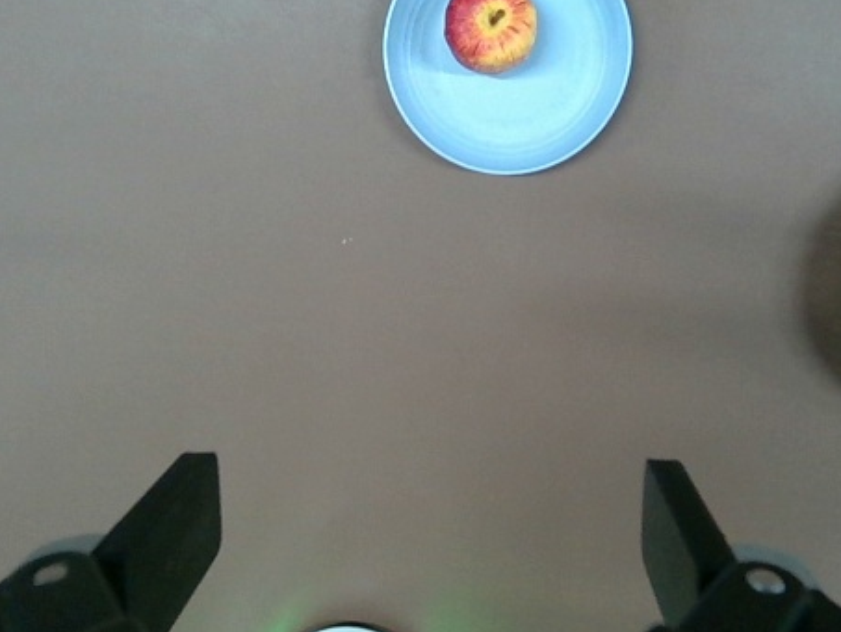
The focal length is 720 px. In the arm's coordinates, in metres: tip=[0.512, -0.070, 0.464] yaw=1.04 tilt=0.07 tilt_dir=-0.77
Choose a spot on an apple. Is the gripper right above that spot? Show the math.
Apple: pixel (491, 30)
Going straight down, the gripper lands at: (474, 217)
Offset right in the picture ≈ 0.016 m
Offset up in the picture ≈ 0.149 m
Picture right, in the arm's axes = (cos(yaw), sin(yaw)) = (cos(1.04), sin(1.04)) = (0.506, 0.862)
Picture up, in the arm's axes = (-sin(yaw), cos(yaw)) = (-0.862, 0.506)
Move = offset right · picture right + offset up · picture up = 0.016 · (0.506, 0.862) + 0.149 · (-0.862, 0.506) = (-0.120, 0.089) m
Goal = tip + move = (0.512, -0.070) + (-0.120, 0.089) = (0.392, 0.019) m
Distance to move = √((-0.120)² + 0.089²) = 0.149 m
Lined up (within 0.02 m)? 0.149 ≥ 0.02, so no
